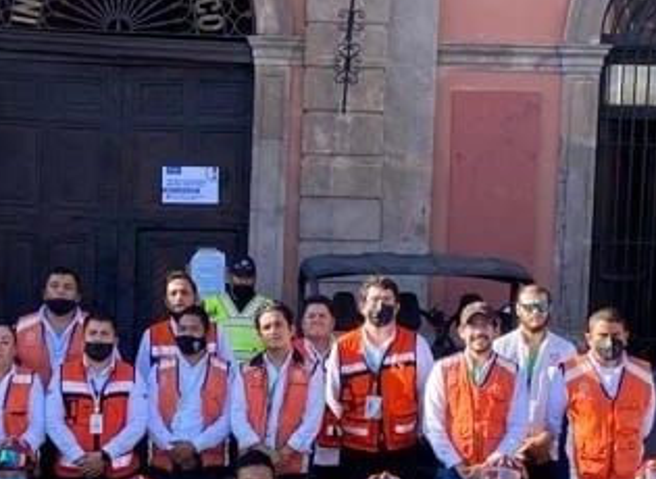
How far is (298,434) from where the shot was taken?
27.4 ft

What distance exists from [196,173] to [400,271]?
348 cm

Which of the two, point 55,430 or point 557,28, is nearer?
point 55,430

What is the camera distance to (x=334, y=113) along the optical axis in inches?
518

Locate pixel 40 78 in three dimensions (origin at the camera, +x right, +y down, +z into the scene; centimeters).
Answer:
(-246, -138, 1344)

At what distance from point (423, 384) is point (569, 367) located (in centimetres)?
79

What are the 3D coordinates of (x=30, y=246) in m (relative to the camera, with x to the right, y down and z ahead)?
(-2.55, 0.06, 13.36)

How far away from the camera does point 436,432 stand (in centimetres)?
811

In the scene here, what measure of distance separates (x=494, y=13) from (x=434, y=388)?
5.98 m

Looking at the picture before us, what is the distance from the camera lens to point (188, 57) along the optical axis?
13.4m

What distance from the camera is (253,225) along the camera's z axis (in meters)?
13.3

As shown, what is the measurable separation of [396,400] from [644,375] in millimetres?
1314

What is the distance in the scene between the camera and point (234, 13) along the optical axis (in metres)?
13.5

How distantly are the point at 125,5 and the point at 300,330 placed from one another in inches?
204

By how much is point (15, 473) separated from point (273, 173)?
5925 millimetres

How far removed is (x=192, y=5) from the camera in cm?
1350

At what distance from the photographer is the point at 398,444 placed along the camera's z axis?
8.56 m

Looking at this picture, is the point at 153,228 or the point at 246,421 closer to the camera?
the point at 246,421

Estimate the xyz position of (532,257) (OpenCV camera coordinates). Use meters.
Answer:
(1.73, 0.15, 13.45)

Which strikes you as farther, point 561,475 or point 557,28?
point 557,28

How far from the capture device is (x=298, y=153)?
43.5 ft
